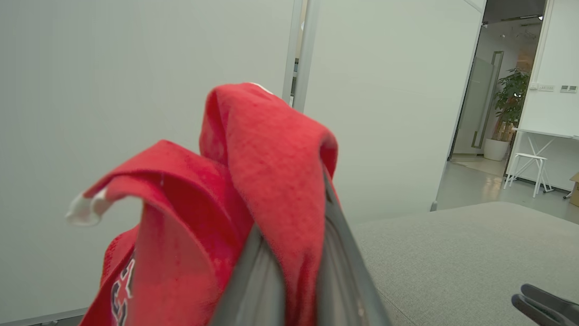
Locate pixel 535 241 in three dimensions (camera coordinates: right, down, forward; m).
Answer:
(0.744, 0.236, 0.727)

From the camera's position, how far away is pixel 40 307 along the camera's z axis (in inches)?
24.75

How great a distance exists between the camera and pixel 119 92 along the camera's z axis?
61.8 centimetres

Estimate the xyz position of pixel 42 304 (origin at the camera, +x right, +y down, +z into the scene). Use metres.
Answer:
(-0.648, 0.370, 0.630)

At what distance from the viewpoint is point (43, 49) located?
528mm

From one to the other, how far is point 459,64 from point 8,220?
176.7 centimetres

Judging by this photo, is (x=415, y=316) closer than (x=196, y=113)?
Yes

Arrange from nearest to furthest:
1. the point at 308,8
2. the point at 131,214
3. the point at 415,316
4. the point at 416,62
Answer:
the point at 415,316 → the point at 131,214 → the point at 308,8 → the point at 416,62

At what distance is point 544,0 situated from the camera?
10.120 feet

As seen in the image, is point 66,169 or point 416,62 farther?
point 416,62

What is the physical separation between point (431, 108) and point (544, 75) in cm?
318.8

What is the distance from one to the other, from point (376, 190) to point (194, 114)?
0.846 metres

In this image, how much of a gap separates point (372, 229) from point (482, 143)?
16.122 feet

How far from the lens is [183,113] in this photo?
70.2cm

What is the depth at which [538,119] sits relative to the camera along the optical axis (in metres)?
3.122

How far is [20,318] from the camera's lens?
2.006 feet

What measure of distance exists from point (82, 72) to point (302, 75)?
594 millimetres

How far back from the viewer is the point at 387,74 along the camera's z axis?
1031 millimetres

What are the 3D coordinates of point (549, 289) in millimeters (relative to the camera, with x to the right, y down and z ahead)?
(554, 268, 499)

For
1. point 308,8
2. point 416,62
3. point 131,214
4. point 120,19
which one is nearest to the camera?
point 120,19

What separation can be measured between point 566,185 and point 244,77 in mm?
4281

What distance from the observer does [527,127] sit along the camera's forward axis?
127.25 inches
